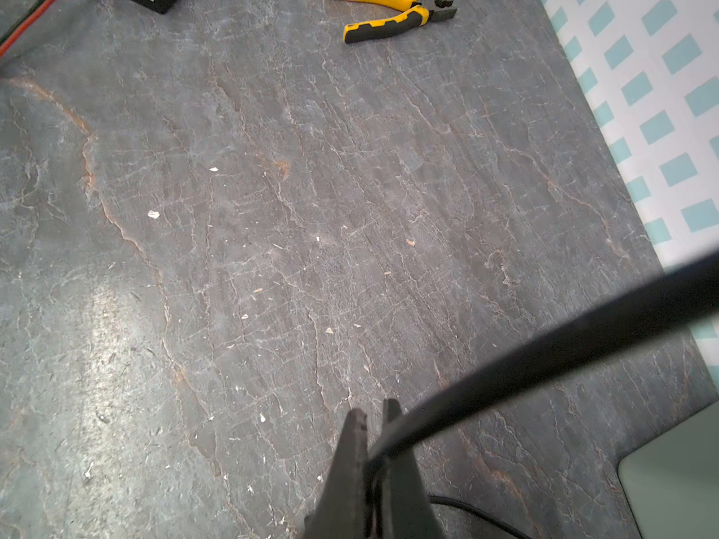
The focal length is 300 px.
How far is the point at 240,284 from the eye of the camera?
9.69 inches

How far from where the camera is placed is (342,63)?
0.34 metres

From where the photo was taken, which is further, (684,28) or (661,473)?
(684,28)

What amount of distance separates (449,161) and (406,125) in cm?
6.1

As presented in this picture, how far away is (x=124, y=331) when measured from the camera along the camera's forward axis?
0.719ft

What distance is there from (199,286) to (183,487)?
0.13m

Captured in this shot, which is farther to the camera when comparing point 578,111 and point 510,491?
point 578,111

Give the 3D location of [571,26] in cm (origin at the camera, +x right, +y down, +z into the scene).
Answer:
(34.5, -36.7, 46.9)

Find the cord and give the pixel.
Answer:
(596, 326)

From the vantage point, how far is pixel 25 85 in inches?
9.77

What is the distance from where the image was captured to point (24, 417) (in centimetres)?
19.5

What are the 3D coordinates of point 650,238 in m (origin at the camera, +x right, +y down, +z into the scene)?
(0.410, -0.041, 0.412)

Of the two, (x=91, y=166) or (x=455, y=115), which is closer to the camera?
(x=91, y=166)

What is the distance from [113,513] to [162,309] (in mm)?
118

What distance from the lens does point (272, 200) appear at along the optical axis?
0.892 ft

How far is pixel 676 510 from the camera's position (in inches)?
9.15

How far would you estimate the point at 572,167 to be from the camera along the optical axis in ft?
1.25

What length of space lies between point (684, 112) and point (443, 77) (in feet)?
0.99
